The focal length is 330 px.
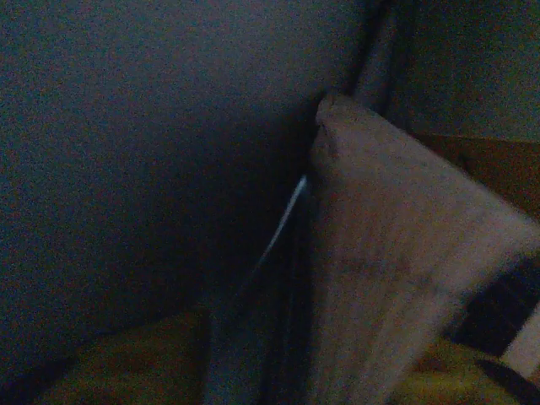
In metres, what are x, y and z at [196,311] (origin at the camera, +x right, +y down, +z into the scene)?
(-0.020, 0.029, 0.085)

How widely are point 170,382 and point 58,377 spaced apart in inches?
0.77

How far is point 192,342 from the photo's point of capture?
0.073 metres

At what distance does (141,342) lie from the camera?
71 mm

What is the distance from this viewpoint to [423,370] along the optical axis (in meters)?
0.063

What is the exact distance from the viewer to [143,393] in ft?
0.178

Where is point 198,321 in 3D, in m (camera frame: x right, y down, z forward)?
(-0.018, 0.030, 0.080)

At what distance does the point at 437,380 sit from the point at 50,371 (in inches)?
2.75

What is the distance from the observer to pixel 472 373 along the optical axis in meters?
0.059

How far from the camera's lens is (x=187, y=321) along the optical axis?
0.261 ft

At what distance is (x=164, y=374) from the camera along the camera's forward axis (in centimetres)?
5.9

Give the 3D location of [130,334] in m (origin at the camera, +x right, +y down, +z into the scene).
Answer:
(-0.032, 0.030, 0.074)

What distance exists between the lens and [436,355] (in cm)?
6.6

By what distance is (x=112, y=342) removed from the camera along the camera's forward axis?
0.231 ft
